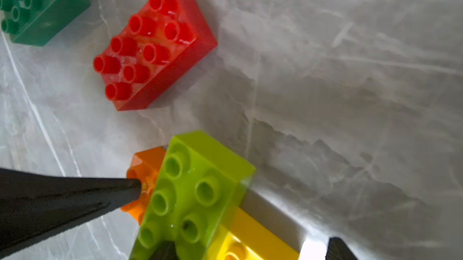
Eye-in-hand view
**Question:** Tell me if the gripper is on the right or left side of the lime brick at <195, 195> as shown in the photo.
**Answer:** right

**Question:** Does the distance from the fingertips to the orange brick at <147, 162>, in a straight line, come to at most 0.04 m?
**Answer:** No.

